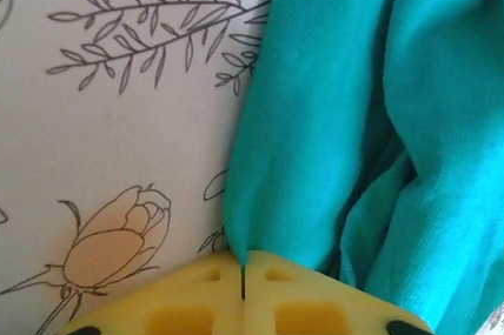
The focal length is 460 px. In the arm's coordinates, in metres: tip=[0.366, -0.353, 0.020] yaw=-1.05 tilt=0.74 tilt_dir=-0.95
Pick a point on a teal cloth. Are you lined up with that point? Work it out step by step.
Teal cloth: at (406, 46)
Where the gripper would land, going straight down: (236, 268)
Offset right in the image ≈ 0.036 m
Offset up in the image ≈ 0.042 m
Image right, in the arm's axes = (cos(yaw), sin(yaw)) = (cos(-1.05), sin(-1.05)) = (0.498, -0.867)
Image up, in the arm's axes = (-sin(yaw), cos(yaw)) = (0.867, 0.498)
Move = offset right × image right + offset up × image up = 0.036 × (0.498, -0.867) + 0.042 × (0.867, 0.498) = (0.054, -0.010) m
New position = tip + move = (0.366, -0.353) + (0.054, -0.010) = (0.420, -0.363) m
Length of the move = √(0.054² + (-0.010)²) = 0.055 m
Lined up (within 0.02 m)? 0.055 ≥ 0.02, so no
